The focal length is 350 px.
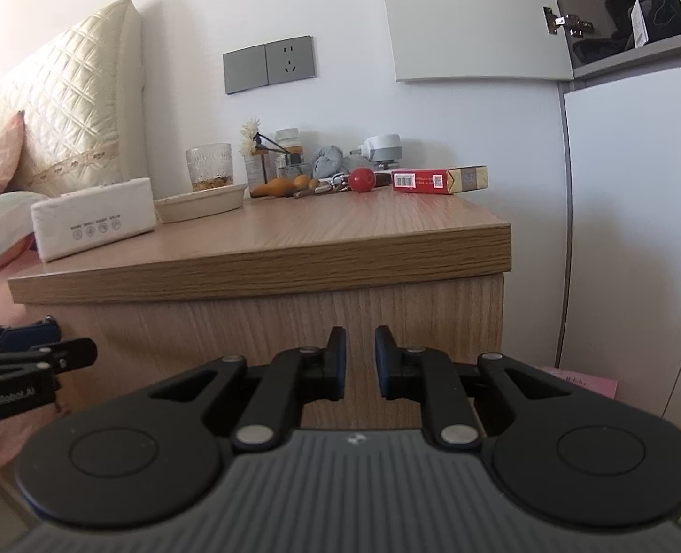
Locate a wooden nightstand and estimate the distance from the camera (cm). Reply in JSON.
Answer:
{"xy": [268, 261], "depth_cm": 17.2}

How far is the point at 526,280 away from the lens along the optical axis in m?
0.634

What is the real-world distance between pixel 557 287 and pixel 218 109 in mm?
769

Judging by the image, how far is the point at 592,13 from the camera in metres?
0.403

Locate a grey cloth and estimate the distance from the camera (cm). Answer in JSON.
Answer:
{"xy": [329, 160], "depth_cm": 51.2}

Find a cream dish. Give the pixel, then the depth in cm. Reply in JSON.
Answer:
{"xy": [202, 203], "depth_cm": 38.0}

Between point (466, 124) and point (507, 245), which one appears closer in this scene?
point (507, 245)

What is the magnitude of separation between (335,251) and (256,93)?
528mm

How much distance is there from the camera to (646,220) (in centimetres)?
34.7

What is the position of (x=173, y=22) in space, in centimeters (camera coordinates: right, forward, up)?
(-35.4, 51.3, 50.9)

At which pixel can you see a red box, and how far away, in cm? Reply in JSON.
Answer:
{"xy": [435, 180], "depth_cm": 28.4}

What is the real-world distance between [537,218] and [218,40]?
711mm

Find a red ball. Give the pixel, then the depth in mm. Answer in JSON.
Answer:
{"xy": [362, 180], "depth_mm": 381}

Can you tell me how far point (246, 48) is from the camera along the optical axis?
53.0 cm

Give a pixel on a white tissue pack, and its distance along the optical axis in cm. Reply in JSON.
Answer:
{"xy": [94, 226], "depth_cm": 27.5}

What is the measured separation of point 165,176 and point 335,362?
669 mm

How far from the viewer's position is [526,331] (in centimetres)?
67.1

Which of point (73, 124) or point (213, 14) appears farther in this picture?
point (213, 14)

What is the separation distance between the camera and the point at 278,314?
0.189m

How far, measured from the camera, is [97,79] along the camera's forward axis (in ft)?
1.474

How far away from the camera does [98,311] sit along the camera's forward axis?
0.207 m

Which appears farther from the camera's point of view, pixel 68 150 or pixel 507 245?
pixel 68 150

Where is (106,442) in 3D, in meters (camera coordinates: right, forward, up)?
(-0.045, 0.050, -0.032)
